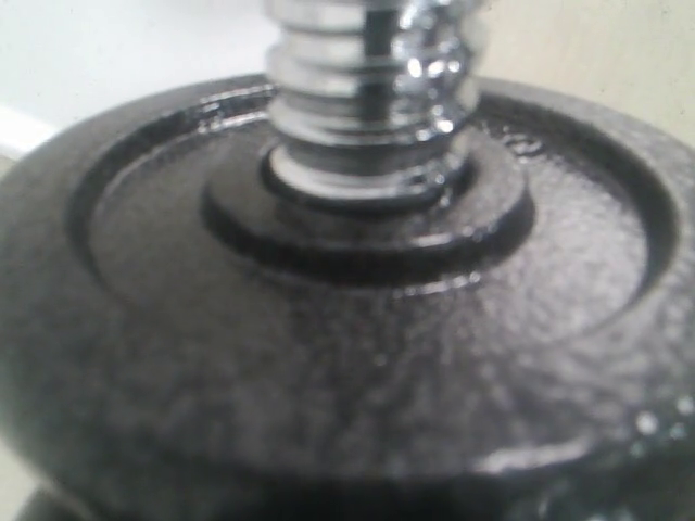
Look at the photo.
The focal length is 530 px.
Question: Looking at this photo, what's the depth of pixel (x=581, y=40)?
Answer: approx. 0.23 meters

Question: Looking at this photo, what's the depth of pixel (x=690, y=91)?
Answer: approx. 0.22 meters

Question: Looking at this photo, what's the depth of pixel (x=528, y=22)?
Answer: approx. 0.23 meters

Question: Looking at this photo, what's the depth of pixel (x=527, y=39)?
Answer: approx. 0.23 meters

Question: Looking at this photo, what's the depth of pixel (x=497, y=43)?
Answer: approx. 0.23 meters

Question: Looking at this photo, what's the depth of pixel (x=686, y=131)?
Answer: approx. 0.22 meters

